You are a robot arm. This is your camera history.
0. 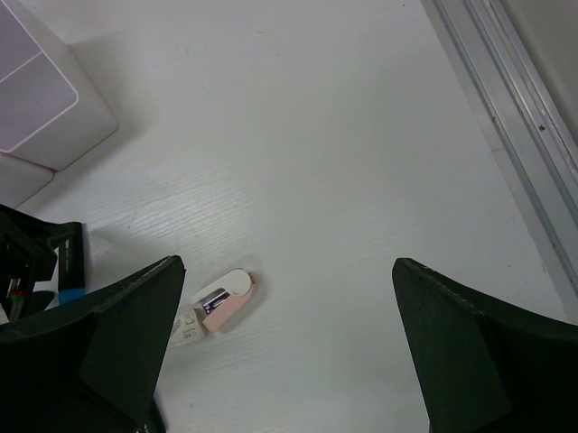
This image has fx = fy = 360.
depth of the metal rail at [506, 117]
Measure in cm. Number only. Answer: 38.0
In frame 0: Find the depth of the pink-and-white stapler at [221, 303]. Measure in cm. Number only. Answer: 34.2
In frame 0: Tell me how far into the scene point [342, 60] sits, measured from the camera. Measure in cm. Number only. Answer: 39.0
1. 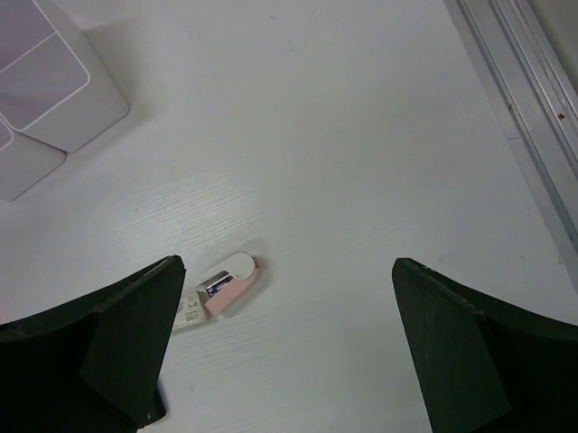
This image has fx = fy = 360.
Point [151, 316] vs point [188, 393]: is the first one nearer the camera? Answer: Yes
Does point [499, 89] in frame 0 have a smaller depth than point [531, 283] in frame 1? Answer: No
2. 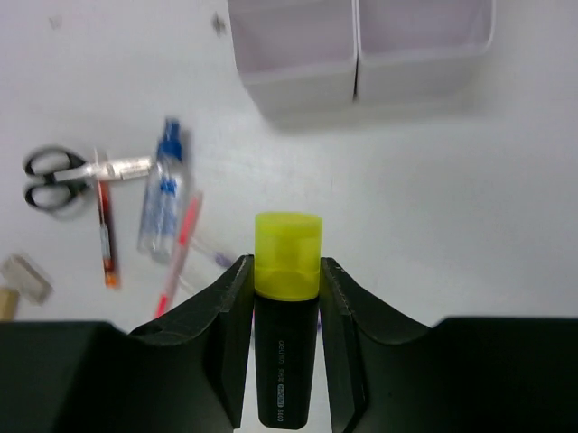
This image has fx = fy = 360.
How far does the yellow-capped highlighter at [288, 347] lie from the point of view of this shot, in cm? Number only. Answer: 13.4
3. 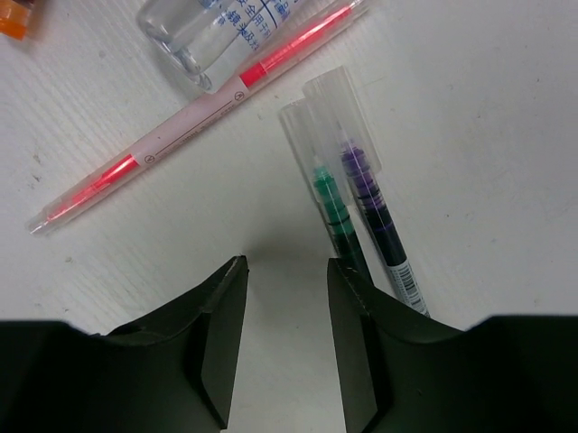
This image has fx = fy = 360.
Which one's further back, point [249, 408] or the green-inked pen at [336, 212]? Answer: point [249, 408]
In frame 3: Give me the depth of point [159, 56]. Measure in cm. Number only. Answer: 12.5
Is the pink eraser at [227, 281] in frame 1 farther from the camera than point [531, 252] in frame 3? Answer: Yes
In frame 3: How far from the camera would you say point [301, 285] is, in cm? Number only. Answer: 15.9
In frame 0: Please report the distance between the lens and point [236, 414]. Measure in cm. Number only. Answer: 34.5
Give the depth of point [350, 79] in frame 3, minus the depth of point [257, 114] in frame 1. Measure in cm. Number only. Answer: -25.4
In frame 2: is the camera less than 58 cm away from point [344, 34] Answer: Yes
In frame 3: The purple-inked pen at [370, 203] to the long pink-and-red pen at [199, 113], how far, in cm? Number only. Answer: 7.6
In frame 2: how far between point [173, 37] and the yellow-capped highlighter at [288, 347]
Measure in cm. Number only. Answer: 35.8
